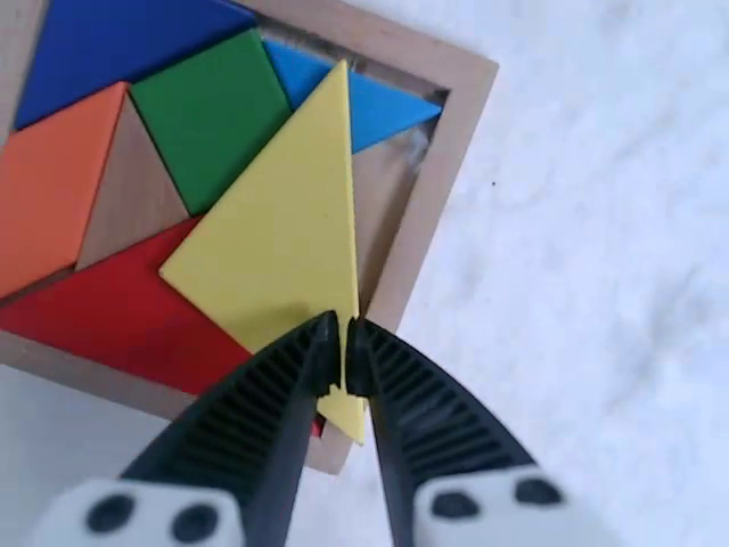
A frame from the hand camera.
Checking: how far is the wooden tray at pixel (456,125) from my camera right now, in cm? 14.7 centimetres from the camera.
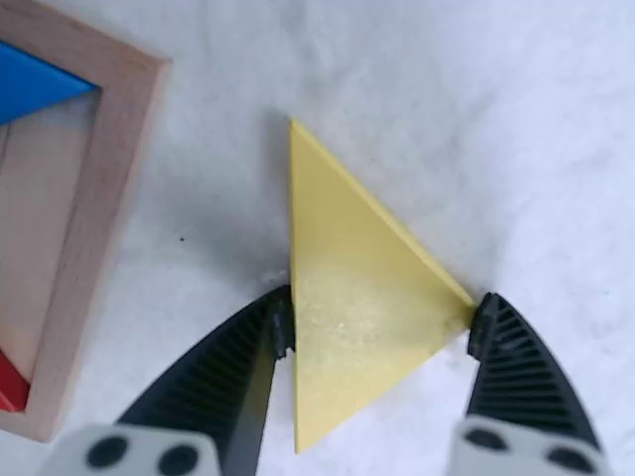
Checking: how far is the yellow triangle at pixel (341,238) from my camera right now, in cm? 11.6 centimetres from the camera.
